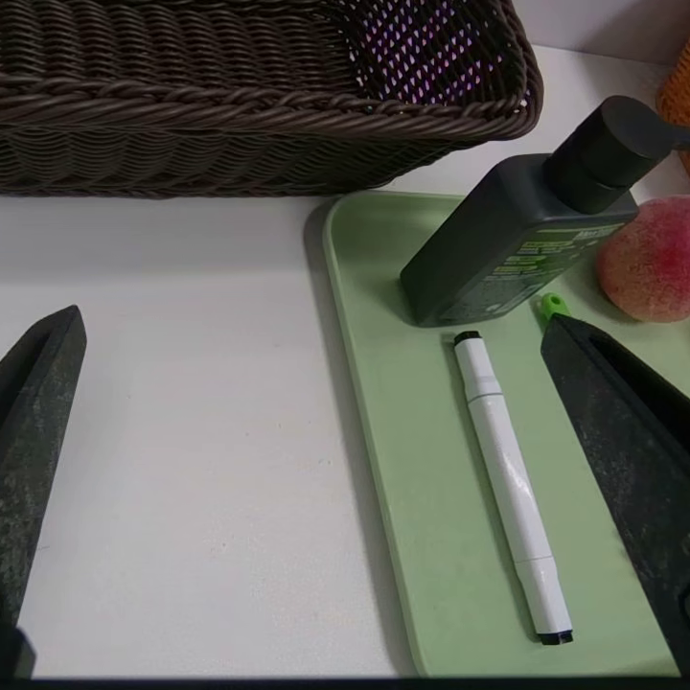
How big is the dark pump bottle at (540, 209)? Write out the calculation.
Physical span ~ 13.7 cm
Edge pixels: (412, 309), (660, 118)
Span in pixels = sqrt((660 - 412)**2 + (309 - 118)**2) = 313 px
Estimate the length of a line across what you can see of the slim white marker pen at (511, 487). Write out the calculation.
Physical span ~ 15.2 cm
Edge pixels: (465, 331), (558, 643)
Span in pixels = sqrt((558 - 465)**2 + (643 - 331)**2) = 326 px
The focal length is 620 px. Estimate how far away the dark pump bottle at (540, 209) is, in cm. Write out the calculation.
Depth = focal length * physical span / span in pixels = 620 * 13.7 / 313 = 27.1 cm
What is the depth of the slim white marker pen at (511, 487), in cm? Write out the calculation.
Depth = focal length * physical span / span in pixels = 620 * 15.2 / 326 = 28.9 cm
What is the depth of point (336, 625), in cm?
26.2
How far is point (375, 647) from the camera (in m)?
0.26
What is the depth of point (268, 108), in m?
0.24
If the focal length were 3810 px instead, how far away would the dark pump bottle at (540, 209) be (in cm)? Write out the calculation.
Depth = focal length * physical span / span in pixels = 3810 * 13.7 / 313 = 166.8 cm
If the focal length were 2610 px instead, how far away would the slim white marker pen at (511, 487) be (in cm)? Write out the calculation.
Depth = focal length * physical span / span in pixels = 2610 * 15.2 / 326 = 121.7 cm
